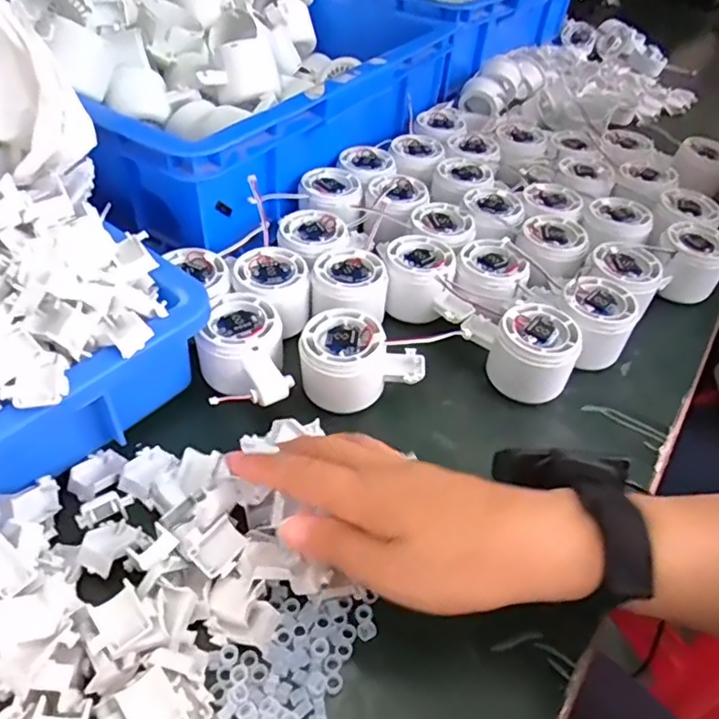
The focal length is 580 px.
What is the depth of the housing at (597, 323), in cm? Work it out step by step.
Edge pixels: (594, 276), (594, 371)
True span: about 7.4 cm
Apparent span = 371 - 276 = 95 px
Depth = focal length * true span / apparent span = 580 * 7.4 / 95 = 45.2 cm
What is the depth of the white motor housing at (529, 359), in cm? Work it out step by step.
Edge pixels: (462, 328), (580, 329)
True span: about 8.6 cm
Apparent span = sqrt((580 - 462)^2 + (329 - 328)^2) = 118 px
Depth = focal length * true span / apparent span = 580 * 8.6 / 118 = 42.3 cm
